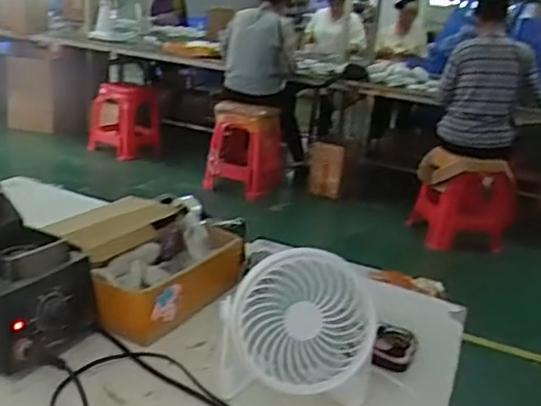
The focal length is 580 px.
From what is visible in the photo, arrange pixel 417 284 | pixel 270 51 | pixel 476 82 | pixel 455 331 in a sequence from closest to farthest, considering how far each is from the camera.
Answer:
pixel 455 331, pixel 417 284, pixel 476 82, pixel 270 51

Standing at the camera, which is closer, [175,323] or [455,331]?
[175,323]

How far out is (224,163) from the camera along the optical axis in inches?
110.42

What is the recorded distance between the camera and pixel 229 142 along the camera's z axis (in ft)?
9.03

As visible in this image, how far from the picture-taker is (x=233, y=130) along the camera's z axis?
2.73 m

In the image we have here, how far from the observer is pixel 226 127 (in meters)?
2.73

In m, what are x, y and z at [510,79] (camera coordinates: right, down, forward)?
(0.735, -0.378, 1.796)

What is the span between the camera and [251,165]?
2.69m

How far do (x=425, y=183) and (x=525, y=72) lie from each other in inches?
24.37

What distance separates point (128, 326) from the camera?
596 millimetres

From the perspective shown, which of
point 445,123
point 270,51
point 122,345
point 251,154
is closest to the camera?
point 122,345

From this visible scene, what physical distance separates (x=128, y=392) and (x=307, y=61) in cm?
231.2

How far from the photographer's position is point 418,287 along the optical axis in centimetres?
82.0

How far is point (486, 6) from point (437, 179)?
64.5 centimetres

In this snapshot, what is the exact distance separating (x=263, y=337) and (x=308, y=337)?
4.0cm

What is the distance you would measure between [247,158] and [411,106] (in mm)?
854

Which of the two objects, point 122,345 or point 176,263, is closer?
point 122,345

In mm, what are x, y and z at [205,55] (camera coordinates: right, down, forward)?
(-320, -721, 2804)

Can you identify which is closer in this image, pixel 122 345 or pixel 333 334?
pixel 333 334

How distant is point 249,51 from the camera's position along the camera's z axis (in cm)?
245.8

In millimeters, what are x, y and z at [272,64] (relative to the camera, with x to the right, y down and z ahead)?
(10, -596, 2478)

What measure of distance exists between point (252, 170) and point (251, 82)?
0.41 m

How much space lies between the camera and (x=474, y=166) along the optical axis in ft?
6.64
